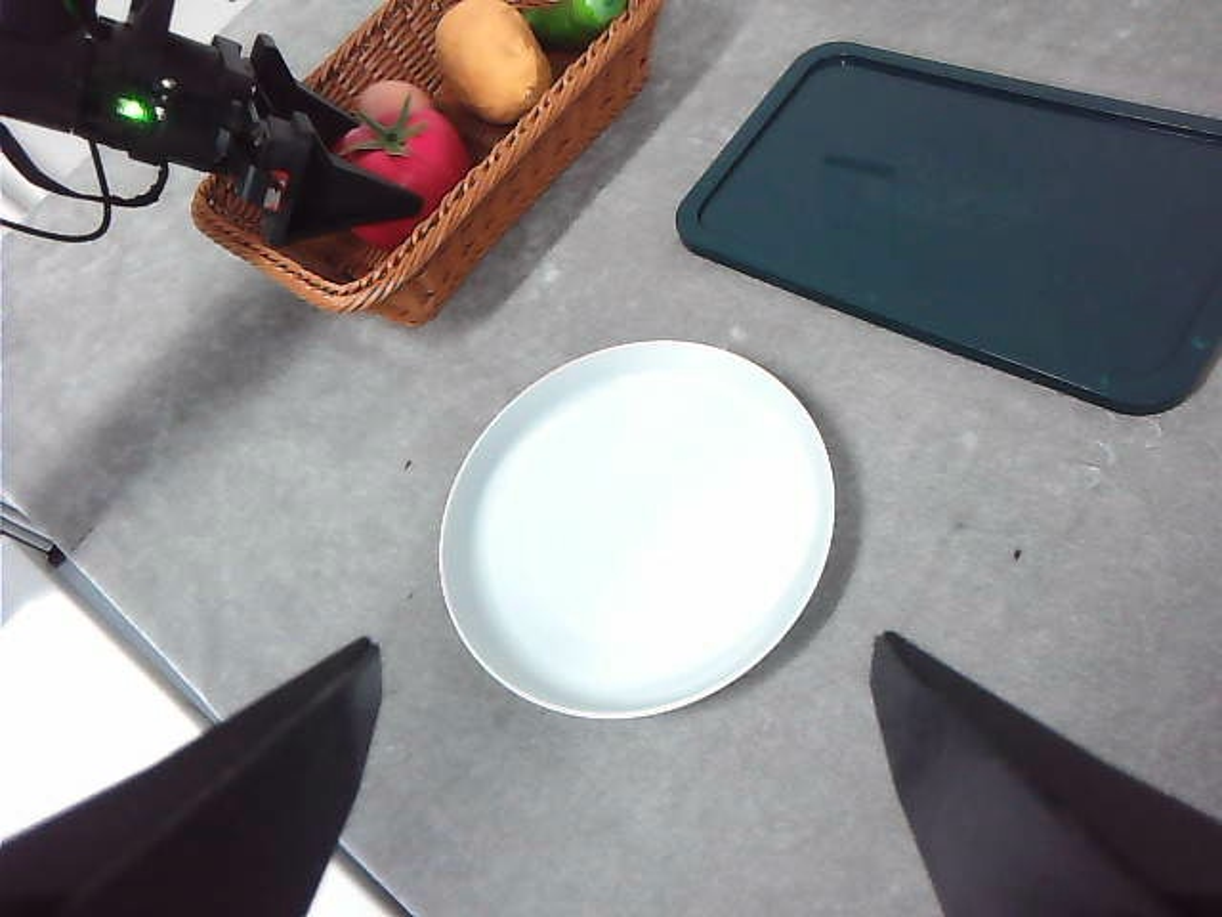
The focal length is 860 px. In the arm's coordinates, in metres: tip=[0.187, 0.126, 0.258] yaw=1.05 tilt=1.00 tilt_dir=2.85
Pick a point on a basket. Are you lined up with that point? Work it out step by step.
Basket: at (459, 230)
Where the gripper would land if lowered straight down: (838, 888)
Offset right in the image ≈ -0.156 m
Offset up in the image ≈ 0.322 m
Image right, in the arm's axes = (cos(yaw), sin(yaw)) = (cos(1.05), sin(1.05)) = (0.498, 0.867)
Image up, in the arm's axes = (-sin(yaw), cos(yaw)) = (-0.867, 0.498)
Move = offset right × image right + offset up × image up = -0.156 × (0.498, 0.867) + 0.322 × (-0.867, 0.498) = (-0.357, 0.025) m
New position = tip + move = (0.187, 0.126) + (-0.357, 0.025) = (-0.170, 0.151) m
Length of the move = √((-0.357)² + 0.025²) = 0.358 m
Lined up (within 0.02 m)? 0.358 ≥ 0.02, so no
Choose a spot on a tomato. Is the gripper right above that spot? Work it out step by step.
Tomato: at (413, 136)
Where the gripper would land if lowered straight down: (838, 888)
Offset right in the image ≈ -0.174 m
Offset up in the image ≈ 0.369 m
Image right, in the arm's axes = (cos(yaw), sin(yaw)) = (cos(1.05), sin(1.05)) = (0.498, 0.867)
Image up, in the arm's axes = (-sin(yaw), cos(yaw)) = (-0.867, 0.498)
Move = offset right × image right + offset up × image up = -0.174 × (0.498, 0.867) + 0.369 × (-0.867, 0.498) = (-0.407, 0.033) m
New position = tip + move = (0.187, 0.126) + (-0.407, 0.033) = (-0.220, 0.159) m
Length of the move = √((-0.407)² + 0.033²) = 0.408 m
Lined up (within 0.02 m)? 0.408 ≥ 0.02, so no
